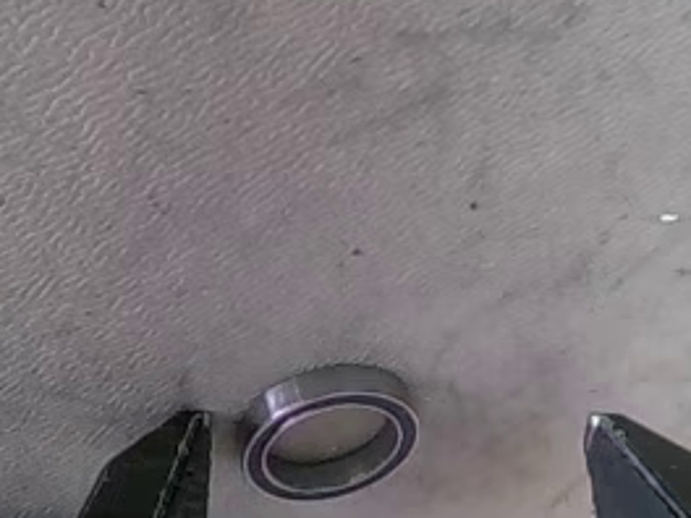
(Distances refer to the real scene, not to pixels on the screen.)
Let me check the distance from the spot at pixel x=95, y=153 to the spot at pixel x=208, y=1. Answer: approximately 1.4 centimetres
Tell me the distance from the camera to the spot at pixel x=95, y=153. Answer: approximately 7.6 centimetres
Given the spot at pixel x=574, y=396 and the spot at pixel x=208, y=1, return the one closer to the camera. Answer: the spot at pixel x=208, y=1
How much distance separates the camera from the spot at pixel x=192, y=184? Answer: approximately 8.0 centimetres
